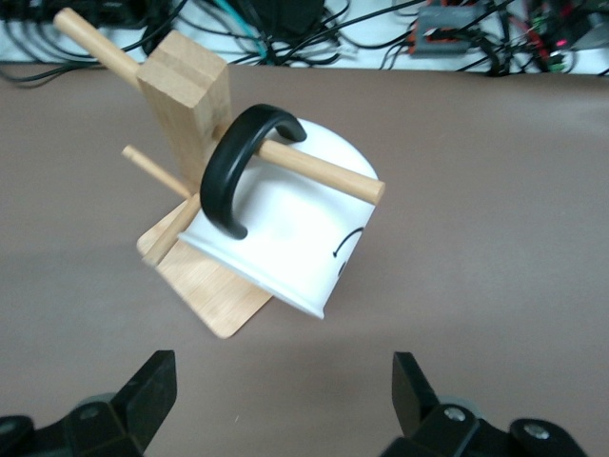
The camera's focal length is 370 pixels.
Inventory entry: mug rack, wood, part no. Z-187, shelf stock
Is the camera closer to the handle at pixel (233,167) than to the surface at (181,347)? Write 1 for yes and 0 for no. 1
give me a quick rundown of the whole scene A white mug hangs on a wooden peg stand on a plain brownish-grey surface. Cables and electronics run along the top edge, and two black gripper fingers show at the bottom.
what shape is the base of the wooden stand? It's a flat rectangle with rounded corners.
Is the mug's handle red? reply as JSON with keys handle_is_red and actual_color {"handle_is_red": false, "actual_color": "black"}
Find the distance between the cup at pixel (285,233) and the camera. 17.9 cm
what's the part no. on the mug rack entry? Part no. Z-187
